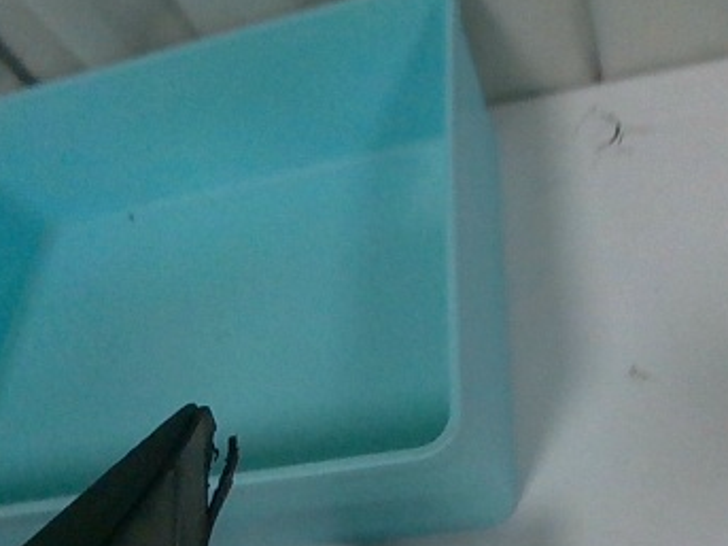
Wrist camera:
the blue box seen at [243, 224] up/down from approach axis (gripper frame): down 17.5 cm
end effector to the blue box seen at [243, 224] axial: 34.6 cm
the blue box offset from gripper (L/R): left 13.1 cm
